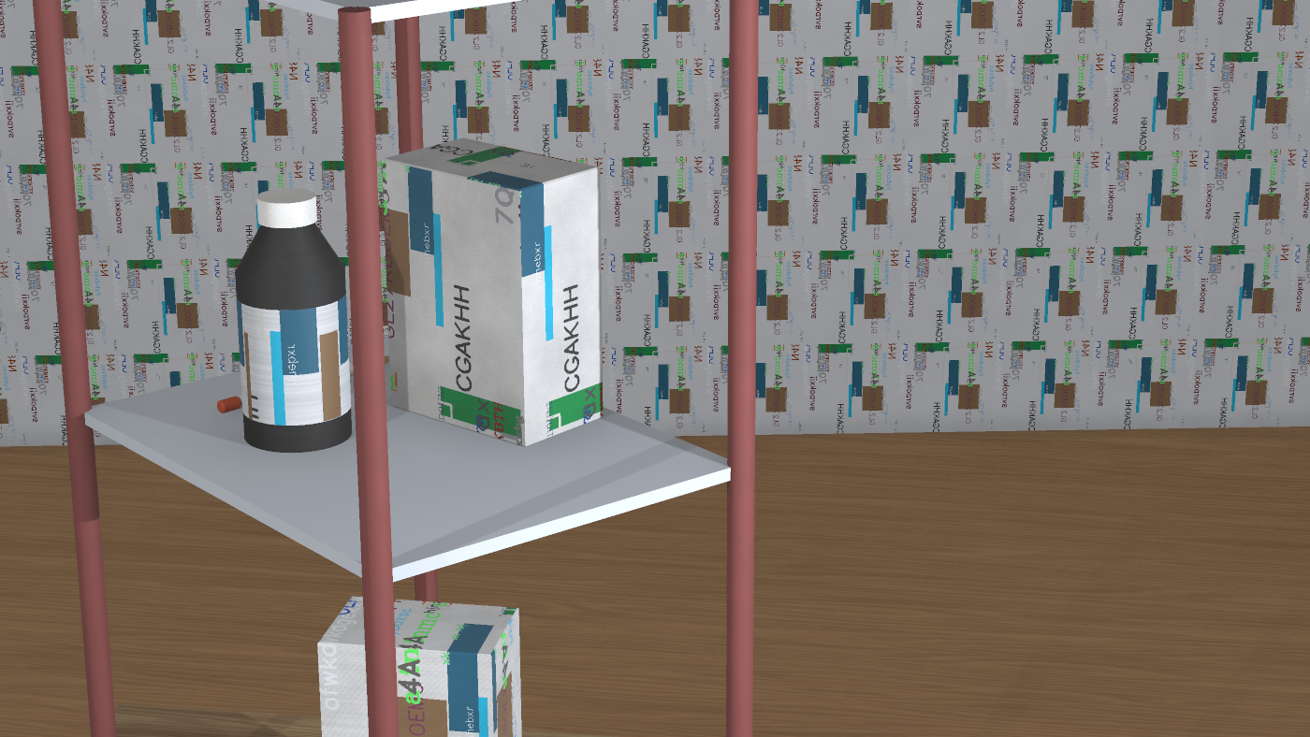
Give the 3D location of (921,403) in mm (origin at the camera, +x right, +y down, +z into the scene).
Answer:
(430, 57, 4331)

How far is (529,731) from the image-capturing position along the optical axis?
5.497 ft

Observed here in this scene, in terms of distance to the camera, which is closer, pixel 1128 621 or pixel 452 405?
pixel 452 405

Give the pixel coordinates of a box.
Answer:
(494, 289)

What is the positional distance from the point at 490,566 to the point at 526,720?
502 mm

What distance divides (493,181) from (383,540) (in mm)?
225

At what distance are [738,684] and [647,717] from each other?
6.522 ft

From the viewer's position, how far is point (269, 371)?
136.8 cm

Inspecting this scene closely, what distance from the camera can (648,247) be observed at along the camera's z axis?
4232mm

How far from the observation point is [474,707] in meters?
1.424

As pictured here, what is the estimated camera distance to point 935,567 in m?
3.816

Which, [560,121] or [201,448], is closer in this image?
[201,448]

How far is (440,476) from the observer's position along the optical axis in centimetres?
134.8

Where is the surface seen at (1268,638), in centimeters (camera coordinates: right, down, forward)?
(81.9, 36.1, 358.1)

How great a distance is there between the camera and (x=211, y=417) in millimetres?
1433

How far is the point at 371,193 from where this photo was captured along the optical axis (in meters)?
1.168

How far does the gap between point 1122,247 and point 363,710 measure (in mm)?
2984

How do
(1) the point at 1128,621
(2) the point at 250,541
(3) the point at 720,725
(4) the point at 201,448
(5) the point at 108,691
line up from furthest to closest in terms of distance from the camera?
(2) the point at 250,541, (1) the point at 1128,621, (3) the point at 720,725, (5) the point at 108,691, (4) the point at 201,448
